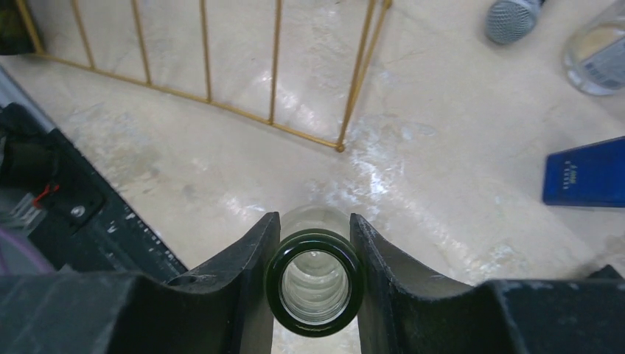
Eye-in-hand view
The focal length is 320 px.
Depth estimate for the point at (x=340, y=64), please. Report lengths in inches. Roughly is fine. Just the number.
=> 16
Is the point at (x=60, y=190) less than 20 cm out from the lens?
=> No
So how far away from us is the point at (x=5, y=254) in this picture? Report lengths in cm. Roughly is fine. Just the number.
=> 43
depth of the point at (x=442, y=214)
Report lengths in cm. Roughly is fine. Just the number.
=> 37
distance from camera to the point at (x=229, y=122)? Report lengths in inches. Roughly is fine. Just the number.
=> 16
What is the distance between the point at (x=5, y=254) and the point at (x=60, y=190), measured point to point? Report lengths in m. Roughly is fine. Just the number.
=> 0.12
